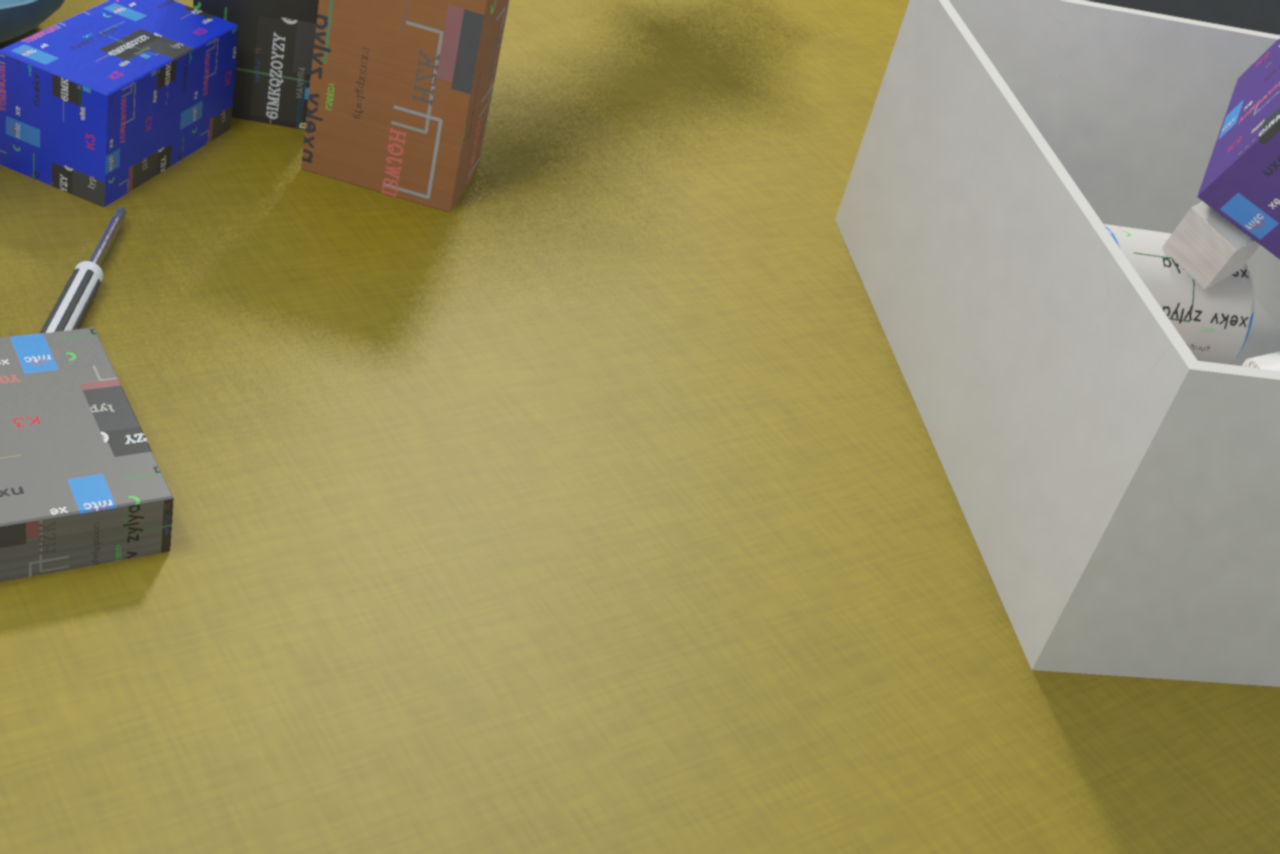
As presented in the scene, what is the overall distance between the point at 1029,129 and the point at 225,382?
409 millimetres

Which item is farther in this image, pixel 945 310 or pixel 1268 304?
pixel 1268 304

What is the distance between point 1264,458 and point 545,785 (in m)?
0.324

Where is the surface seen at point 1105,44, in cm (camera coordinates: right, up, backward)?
(28.5, 23.4, -97.1)

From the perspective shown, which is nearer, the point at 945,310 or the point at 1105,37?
the point at 945,310

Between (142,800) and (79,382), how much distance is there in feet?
0.678

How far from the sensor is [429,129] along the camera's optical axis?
900 mm

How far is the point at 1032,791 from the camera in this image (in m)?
0.659

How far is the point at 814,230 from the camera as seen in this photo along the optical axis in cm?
101.3

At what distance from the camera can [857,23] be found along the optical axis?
4.350 ft

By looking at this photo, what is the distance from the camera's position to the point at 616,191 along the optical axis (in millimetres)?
995

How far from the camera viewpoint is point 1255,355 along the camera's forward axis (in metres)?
1.006

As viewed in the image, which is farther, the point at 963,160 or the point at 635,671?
the point at 963,160

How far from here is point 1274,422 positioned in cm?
64.5

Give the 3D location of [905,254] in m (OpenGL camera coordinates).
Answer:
(0.153, 0.099, -0.912)

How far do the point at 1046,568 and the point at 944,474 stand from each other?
0.398ft

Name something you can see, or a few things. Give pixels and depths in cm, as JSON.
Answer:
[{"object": "block", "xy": [1209, 246], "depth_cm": 87.6}]

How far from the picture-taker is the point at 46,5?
93.4 centimetres
